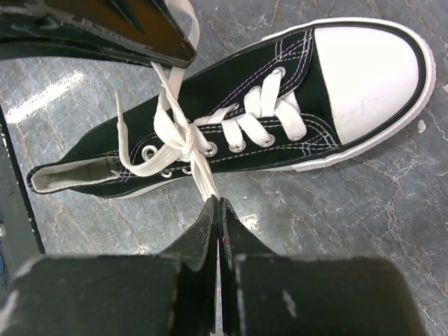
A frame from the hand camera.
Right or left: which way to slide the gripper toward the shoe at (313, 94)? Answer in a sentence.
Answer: With respect to the fingers, the shoe at (313, 94) is located on the right.
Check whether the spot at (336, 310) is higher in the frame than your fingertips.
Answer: No.
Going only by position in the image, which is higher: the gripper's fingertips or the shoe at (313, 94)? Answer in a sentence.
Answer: In the image, the shoe at (313, 94) appears higher than the gripper's fingertips.
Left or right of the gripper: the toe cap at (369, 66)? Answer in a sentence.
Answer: For alignment with the toe cap at (369, 66), the direction of travel is right.
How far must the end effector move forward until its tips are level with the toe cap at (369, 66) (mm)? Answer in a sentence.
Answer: The forward distance from the fingertips along the gripper's pointing direction to the toe cap at (369, 66) is 51 mm.
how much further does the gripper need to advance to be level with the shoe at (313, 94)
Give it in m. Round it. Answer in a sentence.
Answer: Depth-wise, along the approach, the shoe at (313, 94) lies in front of the fingers by 0.05 m.
